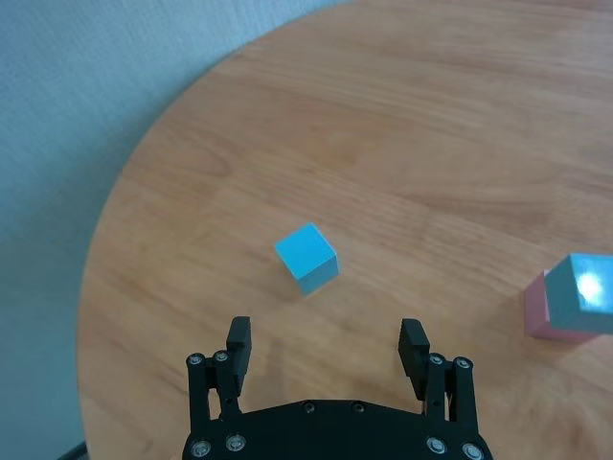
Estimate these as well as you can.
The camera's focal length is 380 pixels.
The loose light blue matte cube at [306, 257] has a depth from the camera of 9.5 inches.
The vector from point [493, 109] to the loose light blue matte cube at [306, 257] has a length of 8.4 inches.
Point [471, 415] is at a depth of 4.7 inches.
Relative to the camera, point [491, 18] sits at a depth of 14.8 inches.
